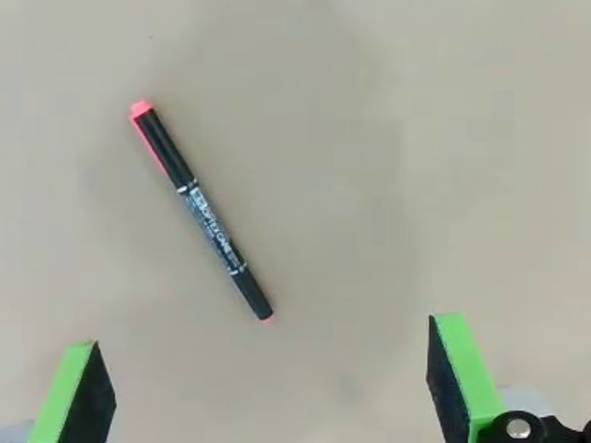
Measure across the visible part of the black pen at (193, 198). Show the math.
True span ≈ 13.4 cm
Edge pixels: (136, 104), (267, 320)
Span in the image = √((267 − 136)² + (320 − 104)²) = 253 px
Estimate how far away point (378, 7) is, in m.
0.28
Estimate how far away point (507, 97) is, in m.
0.28
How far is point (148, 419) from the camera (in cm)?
34.4
